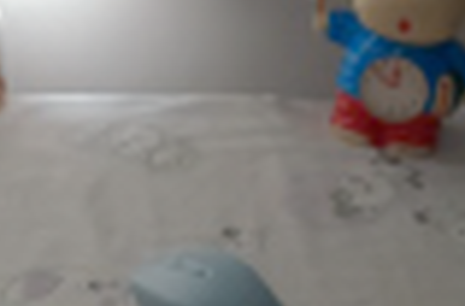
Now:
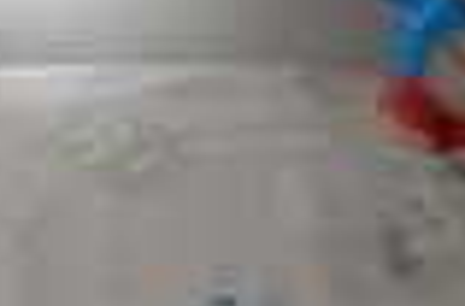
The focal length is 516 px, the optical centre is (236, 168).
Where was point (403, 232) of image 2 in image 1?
[346, 192]
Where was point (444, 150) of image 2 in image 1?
[377, 144]
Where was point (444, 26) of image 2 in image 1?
[372, 58]
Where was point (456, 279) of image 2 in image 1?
[382, 219]
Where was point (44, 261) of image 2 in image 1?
[107, 210]
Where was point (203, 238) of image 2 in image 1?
[213, 196]
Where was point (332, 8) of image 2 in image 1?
[299, 54]
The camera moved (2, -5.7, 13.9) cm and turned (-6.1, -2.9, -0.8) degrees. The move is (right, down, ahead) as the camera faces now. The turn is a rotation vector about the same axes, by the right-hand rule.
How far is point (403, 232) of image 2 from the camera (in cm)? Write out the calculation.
Same point in image 1: (346, 192)
Lens distortion: too large to triangulate
Estimated depth ≈ 27.2 cm
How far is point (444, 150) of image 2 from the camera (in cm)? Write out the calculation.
Same point in image 1: (377, 144)
Lens distortion: too large to triangulate
Estimated depth ≈ 33.2 cm
